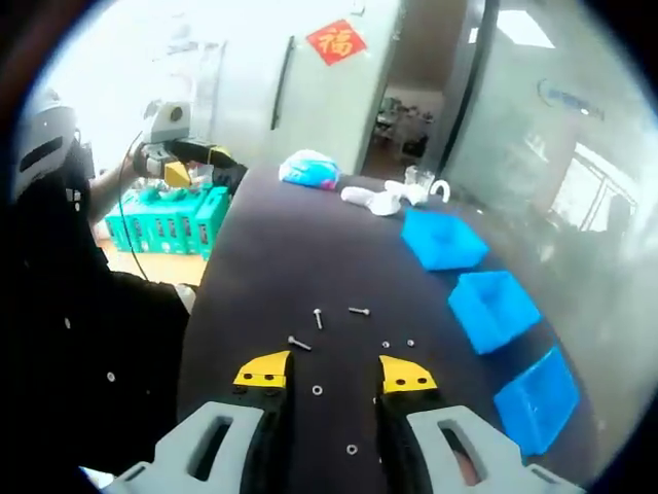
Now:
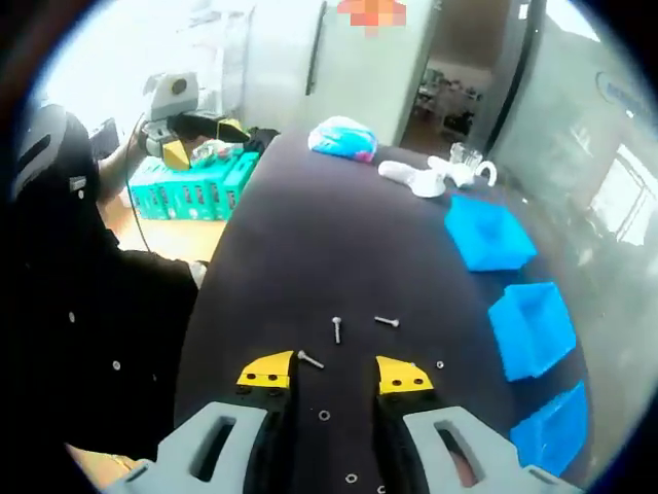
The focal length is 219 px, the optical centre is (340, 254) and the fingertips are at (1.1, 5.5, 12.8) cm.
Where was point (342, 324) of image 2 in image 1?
[322, 314]
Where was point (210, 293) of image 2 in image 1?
[204, 304]
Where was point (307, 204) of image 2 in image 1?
[283, 226]
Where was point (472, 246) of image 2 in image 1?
[427, 250]
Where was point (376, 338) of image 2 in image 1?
[353, 324]
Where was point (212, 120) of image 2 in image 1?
[204, 147]
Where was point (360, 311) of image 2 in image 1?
[336, 304]
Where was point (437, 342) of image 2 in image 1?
[405, 325]
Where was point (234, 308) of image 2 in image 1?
[228, 311]
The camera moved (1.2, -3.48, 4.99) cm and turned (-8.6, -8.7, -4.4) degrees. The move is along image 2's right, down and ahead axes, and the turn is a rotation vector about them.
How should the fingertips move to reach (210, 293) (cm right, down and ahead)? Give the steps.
Same point in image 1: (204, 304)
Lens distortion: large, but it mostly cancels out here
Without the rotation = (204, 304) rotated by (8.6, 8.7, 4.4) degrees = (247, 260)
Parallax in x = 247 - 210 = 37 px
Pixels from centre = 247 - 340 = -93 px
Depth = (focal length * move right - pixels from centre * move ahead) / parallax = (219 * 1.2 - (-93) * 4.99) / 37 = (262.8 - (-464.07)) / 37 = 726.87 / 37 = 19.6 cm
Right of the camera ≈ -13.5 cm
Down from the camera ≈ 4.1 cm
From the fingertips = (right, down, depth) - fingertips = (-13.5, 4.1, 19.6) - (1.1, 5.5, 12.8) = (-14.6, -1.4, 6.8) cm
Between the fingers? no
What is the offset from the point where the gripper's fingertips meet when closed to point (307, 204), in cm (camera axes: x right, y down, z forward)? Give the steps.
Same point in image 1: (283, 226)
Lens distortion: small
Without the rotation = (283, 226) rotated by (8.6, 8.7, 4.4) degrees = (320, 190)
Parallax in y = 190 - 204 = -14 px
Pixels from centre = 190 - 254 = -64 px
Depth = (focal length * move down - pixels from centre * move ahead) / parallax = (219 * (-3.48) - (-64) * 4.99) / (-14) = (-762.12 - (-319.36)) / (-14) = -442.76 / (-14) = 31.6 cm
Right of the camera ≈ -4.8 cm
Down from the camera ≈ -7.4 cm
From the fingertips = (right, down, depth) - fingertips = (-4.8, -7.4, 31.6) - (1.1, 5.5, 12.8) = (-5.9, -12.9, 18.8) cm
Between the fingers? no
